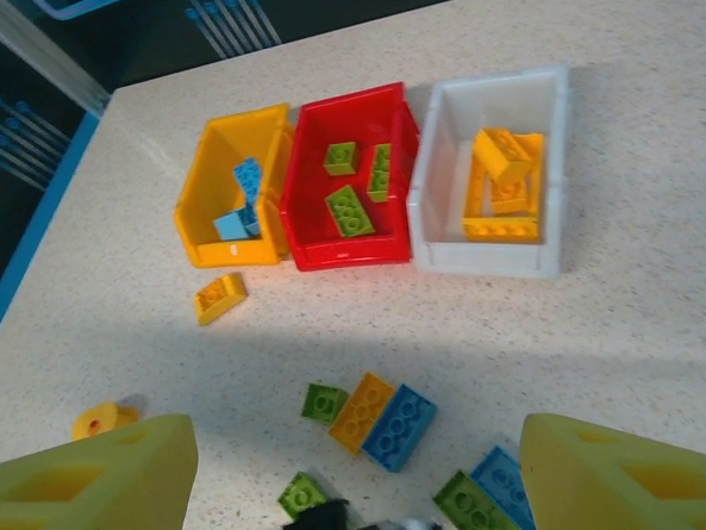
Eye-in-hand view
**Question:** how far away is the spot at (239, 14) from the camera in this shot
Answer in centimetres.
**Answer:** Approximately 69.5 cm

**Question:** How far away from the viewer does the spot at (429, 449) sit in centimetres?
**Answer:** Approximately 38.0 cm

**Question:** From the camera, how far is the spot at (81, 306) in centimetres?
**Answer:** Approximately 63.5 cm

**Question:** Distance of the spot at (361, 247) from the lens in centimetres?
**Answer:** Approximately 44.3 cm

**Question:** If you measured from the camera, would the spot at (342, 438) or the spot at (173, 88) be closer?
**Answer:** The spot at (342, 438)

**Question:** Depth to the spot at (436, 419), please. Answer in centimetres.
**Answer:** Approximately 38.8 cm

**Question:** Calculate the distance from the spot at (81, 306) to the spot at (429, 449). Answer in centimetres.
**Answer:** Approximately 51.4 cm

